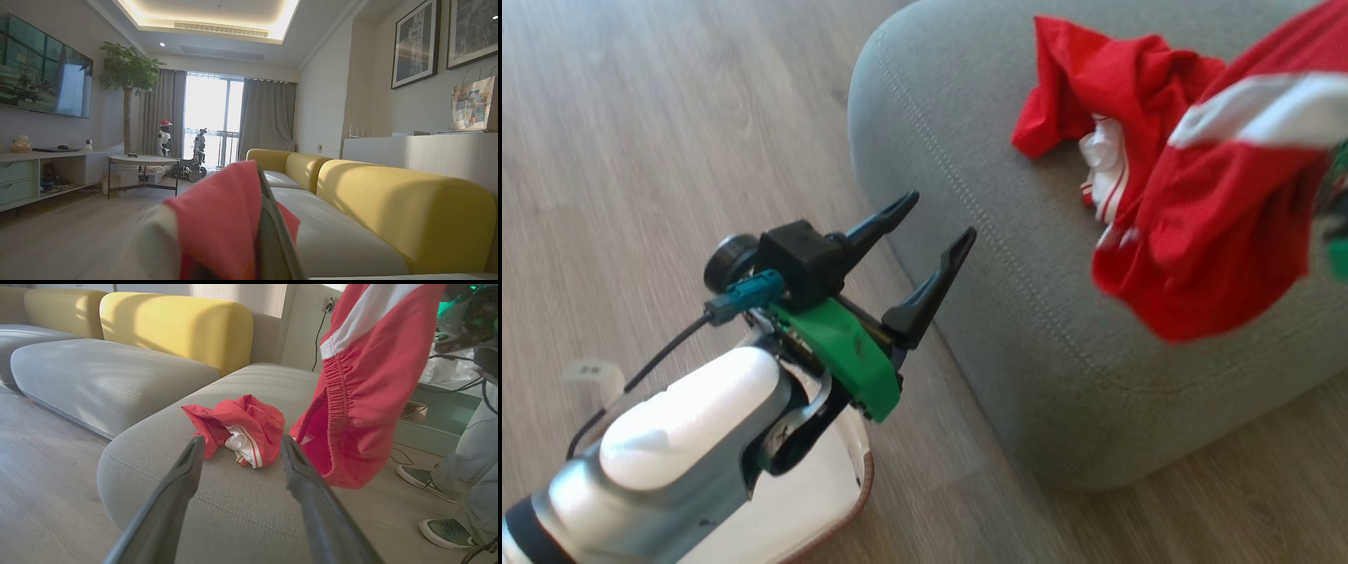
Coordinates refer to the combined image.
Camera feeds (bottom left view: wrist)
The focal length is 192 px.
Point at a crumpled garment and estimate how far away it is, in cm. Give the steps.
Pixel: (249, 419)
Edges: (231, 400), (242, 465)
Apparent size = sqrt((242 - 231)^2 + (465 - 400)^2) = 66 px
Physical size: about 13.1 cm
Depth = focal length * physical size / apparent size = 192 * 13.1 / 66 = 38.1 cm
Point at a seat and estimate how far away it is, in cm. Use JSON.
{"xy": [233, 501], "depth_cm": 33.5}
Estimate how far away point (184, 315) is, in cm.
104.6
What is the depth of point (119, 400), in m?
0.70
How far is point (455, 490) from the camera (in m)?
0.76
